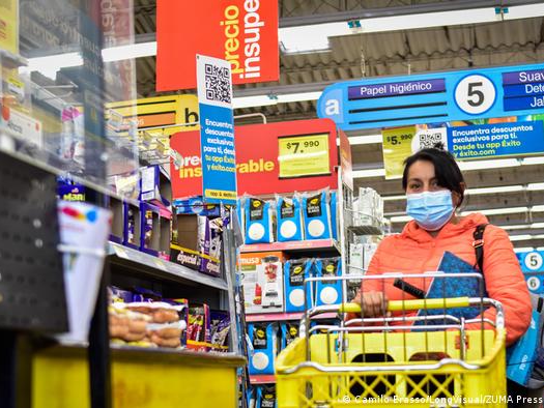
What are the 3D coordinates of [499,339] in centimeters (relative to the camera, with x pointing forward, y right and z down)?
(255, 65, 39)

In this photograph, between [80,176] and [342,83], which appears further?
[342,83]

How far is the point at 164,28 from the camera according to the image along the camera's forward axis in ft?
25.1

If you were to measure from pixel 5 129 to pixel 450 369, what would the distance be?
1350mm

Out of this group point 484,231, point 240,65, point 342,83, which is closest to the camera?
point 484,231

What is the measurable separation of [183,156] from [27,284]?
26.9 feet

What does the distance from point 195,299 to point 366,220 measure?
124 inches

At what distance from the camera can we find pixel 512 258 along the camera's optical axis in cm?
303

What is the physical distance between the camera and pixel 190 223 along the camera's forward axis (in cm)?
531

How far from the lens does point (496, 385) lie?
2.51 meters

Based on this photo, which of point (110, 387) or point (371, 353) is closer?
point (110, 387)

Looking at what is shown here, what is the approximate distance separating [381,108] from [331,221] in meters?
2.28

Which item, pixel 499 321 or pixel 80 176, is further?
pixel 499 321

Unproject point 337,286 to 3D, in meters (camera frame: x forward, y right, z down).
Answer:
(7.85, 0.57, 0.72)

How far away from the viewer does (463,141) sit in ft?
37.5

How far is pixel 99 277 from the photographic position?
1686mm

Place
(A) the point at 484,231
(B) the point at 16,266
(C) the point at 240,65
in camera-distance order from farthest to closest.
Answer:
(C) the point at 240,65, (A) the point at 484,231, (B) the point at 16,266

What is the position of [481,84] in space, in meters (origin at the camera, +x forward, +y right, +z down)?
(9.61, 2.24, -1.28)

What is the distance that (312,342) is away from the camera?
9.43 ft

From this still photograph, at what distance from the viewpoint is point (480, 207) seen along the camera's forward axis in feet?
80.4

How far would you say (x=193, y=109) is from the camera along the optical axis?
10249 millimetres

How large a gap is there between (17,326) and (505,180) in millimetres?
22700

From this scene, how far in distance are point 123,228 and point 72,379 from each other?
7.99 feet
